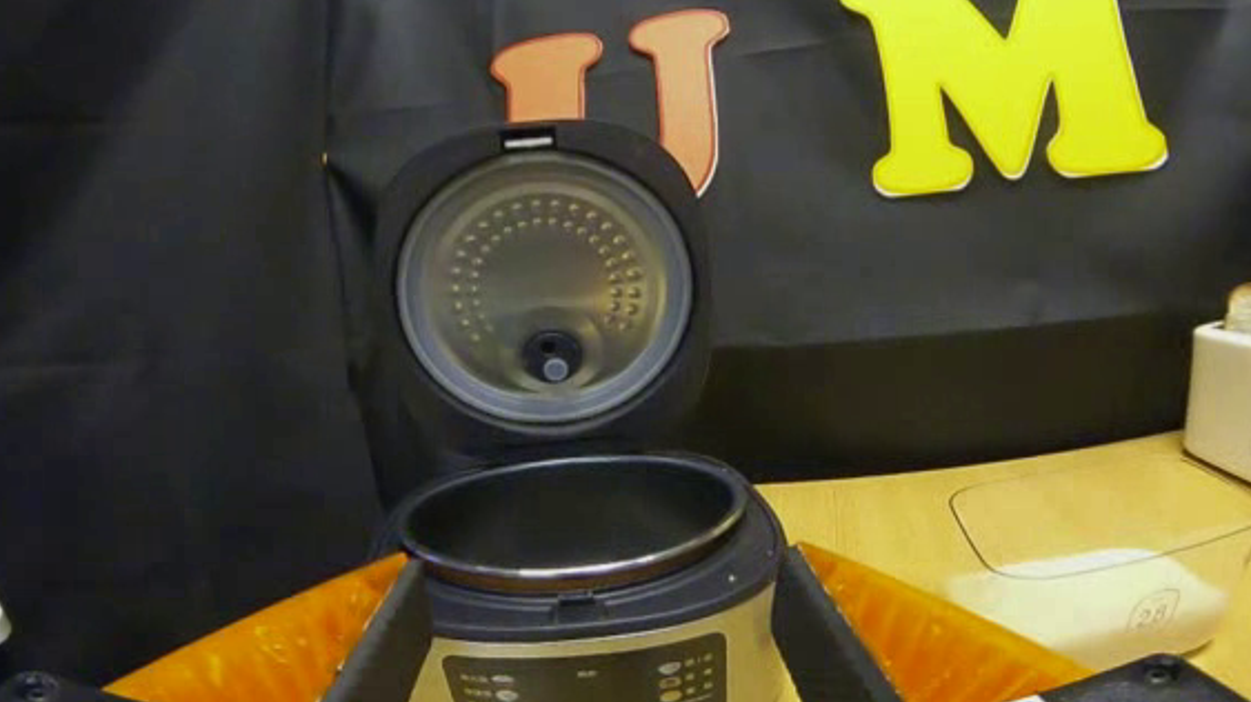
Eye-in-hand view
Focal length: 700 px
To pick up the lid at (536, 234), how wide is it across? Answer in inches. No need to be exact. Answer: 7
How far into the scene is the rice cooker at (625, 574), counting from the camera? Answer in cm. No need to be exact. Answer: 27
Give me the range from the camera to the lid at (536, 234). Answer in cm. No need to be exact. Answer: 42
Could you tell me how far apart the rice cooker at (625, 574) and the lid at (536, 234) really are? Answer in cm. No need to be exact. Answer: 23
